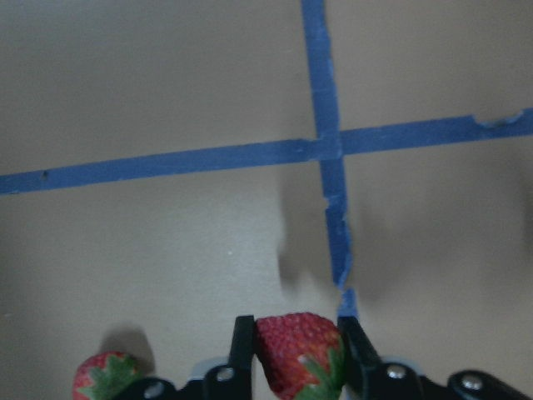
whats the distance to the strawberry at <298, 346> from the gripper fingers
around 39 mm
